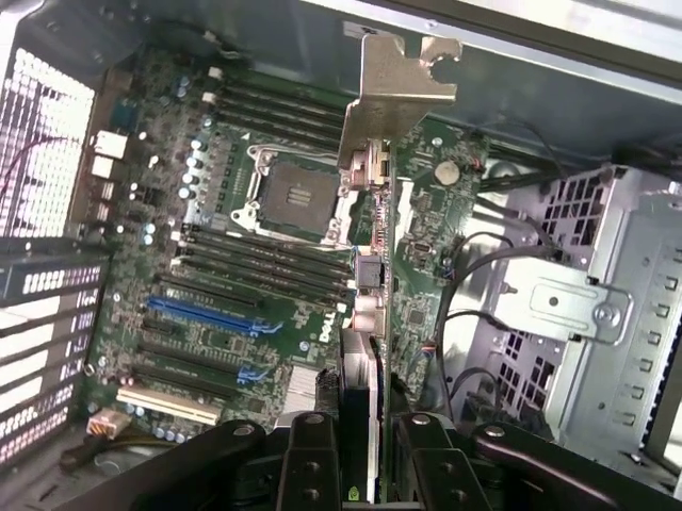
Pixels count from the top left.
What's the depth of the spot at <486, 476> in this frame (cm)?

That's 9.4 centimetres.

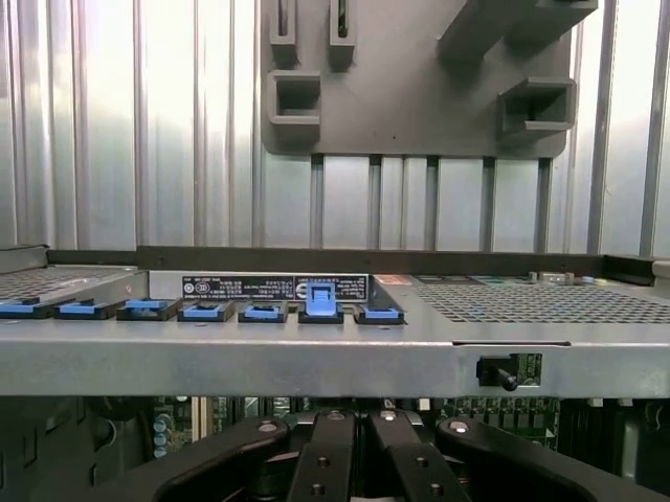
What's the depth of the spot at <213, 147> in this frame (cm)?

That's 28.0 centimetres.

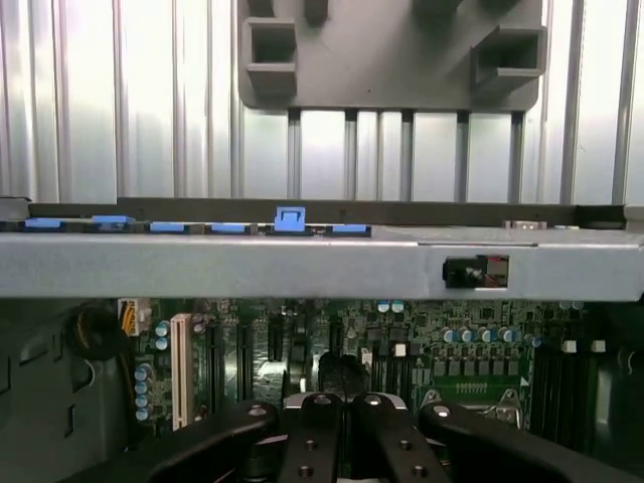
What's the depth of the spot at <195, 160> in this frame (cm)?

That's 27.6 centimetres.

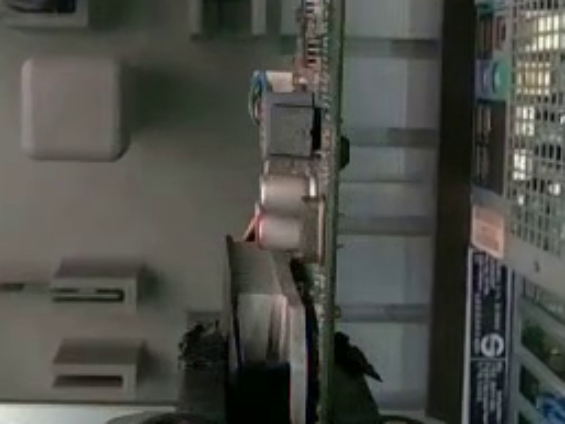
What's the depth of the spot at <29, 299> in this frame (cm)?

That's 37.8 centimetres.

